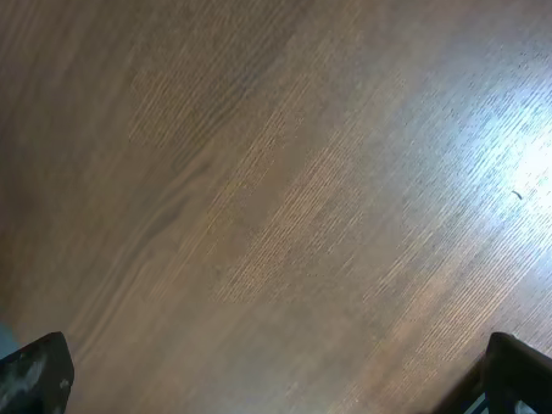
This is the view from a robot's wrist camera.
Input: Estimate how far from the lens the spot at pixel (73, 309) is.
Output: 36.2 cm.
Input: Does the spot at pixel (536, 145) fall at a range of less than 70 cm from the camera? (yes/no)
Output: Yes.
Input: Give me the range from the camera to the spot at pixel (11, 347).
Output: 36.7 cm.
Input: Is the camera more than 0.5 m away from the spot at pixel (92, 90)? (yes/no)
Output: No.
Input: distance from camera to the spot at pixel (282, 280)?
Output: 35.3 cm.
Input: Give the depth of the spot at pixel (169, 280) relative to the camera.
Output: 35.4 cm.
